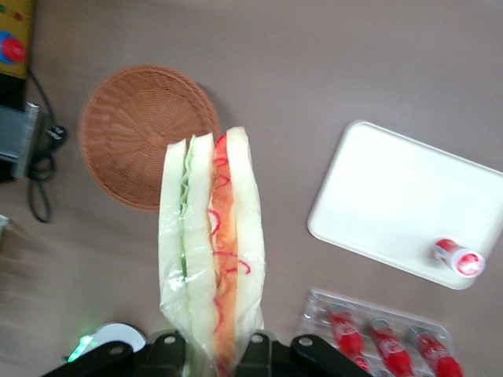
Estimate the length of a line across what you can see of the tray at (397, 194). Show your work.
Real size ≈ 26.3 cm
Opposite edges: (389, 264), (434, 148)
Size in the image = sqrt((434 - 389)^2 + (264 - 148)^2) = 124 px
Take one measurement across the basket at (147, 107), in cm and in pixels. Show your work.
Real size ≈ 28.6 cm
Opposite edges: (99, 184), (186, 76)
Size in the image = sqrt((186 - 99)^2 + (184 - 76)^2) = 139 px
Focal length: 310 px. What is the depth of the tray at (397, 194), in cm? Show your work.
Depth = focal length * real size / size in the image = 310 * 26.3 / 124 = 65.8 cm
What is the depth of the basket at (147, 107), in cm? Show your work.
Depth = focal length * real size / size in the image = 310 * 28.6 / 139 = 63.8 cm
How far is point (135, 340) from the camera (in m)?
0.731
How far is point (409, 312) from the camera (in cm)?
68.0
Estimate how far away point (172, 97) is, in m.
0.625
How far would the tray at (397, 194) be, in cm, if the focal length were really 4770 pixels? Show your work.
Depth = focal length * real size / size in the image = 4770 * 26.3 / 124 = 1011.7 cm
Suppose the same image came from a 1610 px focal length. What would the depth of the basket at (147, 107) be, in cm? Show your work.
Depth = focal length * real size / size in the image = 1610 * 28.6 / 139 = 331.3 cm
